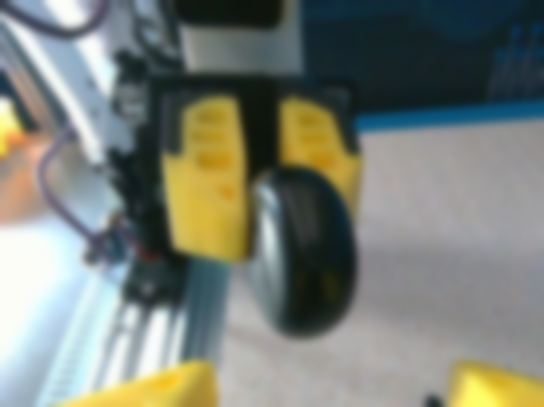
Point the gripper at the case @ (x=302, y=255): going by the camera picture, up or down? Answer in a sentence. In the camera picture, the jaws need to travel toward the case @ (x=302, y=255) by going up.
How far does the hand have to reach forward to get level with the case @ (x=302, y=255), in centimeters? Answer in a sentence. The remaining forward travel before the fingers are even with the case @ (x=302, y=255) is 1.4cm.
